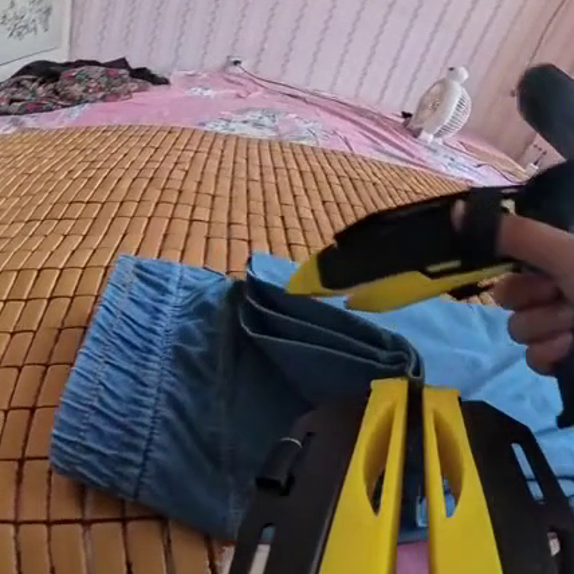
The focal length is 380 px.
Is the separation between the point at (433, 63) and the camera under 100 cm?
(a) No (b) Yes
a
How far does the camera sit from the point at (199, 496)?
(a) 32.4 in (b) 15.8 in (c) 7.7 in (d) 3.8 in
c
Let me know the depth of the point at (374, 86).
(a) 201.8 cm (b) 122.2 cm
a
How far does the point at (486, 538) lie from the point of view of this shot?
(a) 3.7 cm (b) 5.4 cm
b
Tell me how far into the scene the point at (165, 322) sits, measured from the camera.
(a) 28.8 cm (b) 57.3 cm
a
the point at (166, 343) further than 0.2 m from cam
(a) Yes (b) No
a
